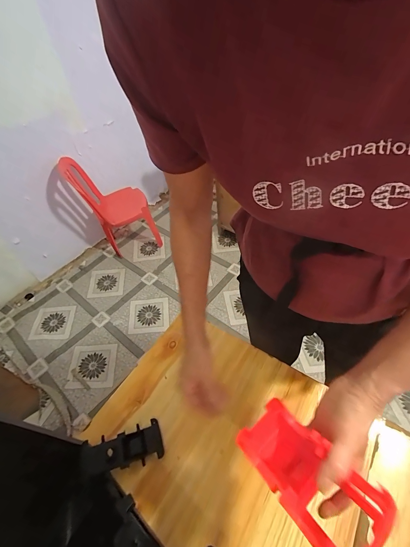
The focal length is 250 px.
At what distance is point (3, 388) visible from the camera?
3.885 ft

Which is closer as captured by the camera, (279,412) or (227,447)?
(279,412)

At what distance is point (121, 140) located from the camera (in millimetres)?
1671

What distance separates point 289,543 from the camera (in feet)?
1.359

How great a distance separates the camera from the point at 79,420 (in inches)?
40.43

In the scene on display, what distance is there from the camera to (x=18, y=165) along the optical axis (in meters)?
1.284

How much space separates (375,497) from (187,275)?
0.328 metres

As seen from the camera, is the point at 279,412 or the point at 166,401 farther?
the point at 166,401

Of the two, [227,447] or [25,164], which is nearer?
[227,447]

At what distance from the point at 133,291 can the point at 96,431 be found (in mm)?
995

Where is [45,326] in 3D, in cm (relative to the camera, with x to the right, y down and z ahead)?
(-86.5, 29.0, 135.2)

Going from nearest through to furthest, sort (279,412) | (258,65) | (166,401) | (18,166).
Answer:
(258,65), (279,412), (166,401), (18,166)

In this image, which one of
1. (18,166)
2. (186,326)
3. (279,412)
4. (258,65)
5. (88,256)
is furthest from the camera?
(88,256)

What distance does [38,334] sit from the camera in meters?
1.324

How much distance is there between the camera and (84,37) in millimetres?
1341

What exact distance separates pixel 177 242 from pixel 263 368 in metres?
0.391

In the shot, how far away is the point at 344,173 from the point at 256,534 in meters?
0.571

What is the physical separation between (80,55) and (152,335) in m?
1.554

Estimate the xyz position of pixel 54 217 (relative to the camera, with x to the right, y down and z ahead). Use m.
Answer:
(-0.936, -0.347, 1.541)

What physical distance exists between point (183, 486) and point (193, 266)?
1.386 feet

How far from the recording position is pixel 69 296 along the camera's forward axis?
4.897 ft

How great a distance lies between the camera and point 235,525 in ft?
1.414

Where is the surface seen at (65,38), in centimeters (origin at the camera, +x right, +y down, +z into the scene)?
(-70.7, -118.8, 125.8)
